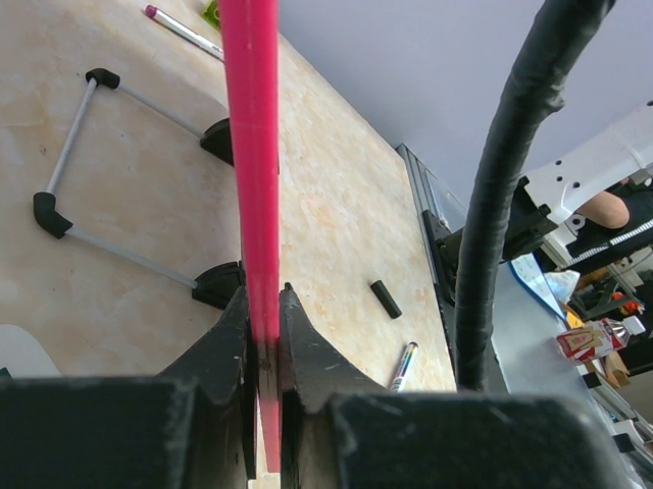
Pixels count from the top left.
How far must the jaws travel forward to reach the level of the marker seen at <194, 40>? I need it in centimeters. 37.8
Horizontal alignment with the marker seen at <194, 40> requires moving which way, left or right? left
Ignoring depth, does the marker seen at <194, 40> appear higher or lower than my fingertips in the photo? higher
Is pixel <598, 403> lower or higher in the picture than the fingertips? lower
